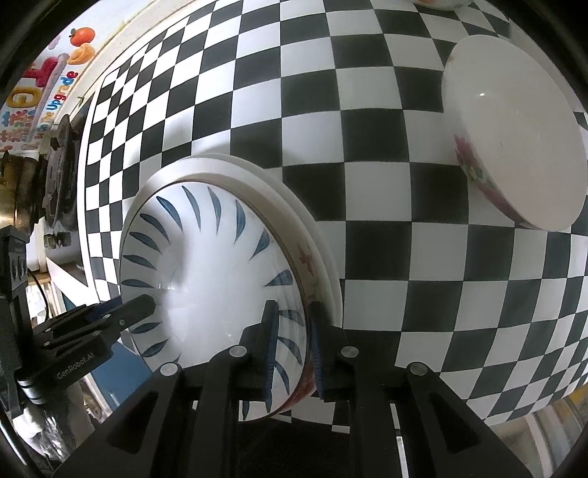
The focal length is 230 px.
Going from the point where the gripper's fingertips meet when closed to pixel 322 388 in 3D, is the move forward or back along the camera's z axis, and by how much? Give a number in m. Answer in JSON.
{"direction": "back", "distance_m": 0.064}

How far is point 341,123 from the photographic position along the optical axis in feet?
0.430

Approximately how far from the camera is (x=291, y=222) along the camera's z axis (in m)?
0.116

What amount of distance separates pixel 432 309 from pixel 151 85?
36.5cm

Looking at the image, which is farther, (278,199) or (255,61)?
(255,61)

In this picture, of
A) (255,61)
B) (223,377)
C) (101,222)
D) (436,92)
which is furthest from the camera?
(101,222)

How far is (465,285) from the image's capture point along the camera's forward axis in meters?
0.120

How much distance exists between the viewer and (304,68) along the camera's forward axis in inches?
5.13

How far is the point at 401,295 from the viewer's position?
0.136 metres

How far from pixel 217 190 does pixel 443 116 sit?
0.517 feet

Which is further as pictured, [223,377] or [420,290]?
[420,290]

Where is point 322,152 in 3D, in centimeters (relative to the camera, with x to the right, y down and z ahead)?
(2.0, -6.3, 13.9)

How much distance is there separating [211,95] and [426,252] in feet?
0.698

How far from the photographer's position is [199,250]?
16.3cm

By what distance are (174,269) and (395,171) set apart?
0.607 ft

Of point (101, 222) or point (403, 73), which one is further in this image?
point (101, 222)

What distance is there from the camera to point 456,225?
0.385 feet

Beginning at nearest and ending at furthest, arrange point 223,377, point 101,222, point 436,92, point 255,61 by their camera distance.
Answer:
1. point 223,377
2. point 436,92
3. point 255,61
4. point 101,222

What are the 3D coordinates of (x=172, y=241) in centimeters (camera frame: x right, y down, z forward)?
(-9.7, -0.6, 16.6)

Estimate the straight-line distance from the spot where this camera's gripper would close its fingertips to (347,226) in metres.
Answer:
0.063

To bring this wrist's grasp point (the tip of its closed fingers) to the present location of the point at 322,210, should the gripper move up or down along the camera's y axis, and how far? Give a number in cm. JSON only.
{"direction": "up", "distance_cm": 6.2}

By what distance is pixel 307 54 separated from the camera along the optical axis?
127 millimetres

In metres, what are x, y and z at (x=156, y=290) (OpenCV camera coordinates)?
(-0.127, 0.038, 0.181)

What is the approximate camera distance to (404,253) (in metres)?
0.132

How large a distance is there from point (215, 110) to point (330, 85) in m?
0.098

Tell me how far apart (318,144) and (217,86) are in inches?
4.41

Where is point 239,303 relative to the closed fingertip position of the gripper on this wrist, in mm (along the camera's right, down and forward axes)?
(-40, 3, 31)
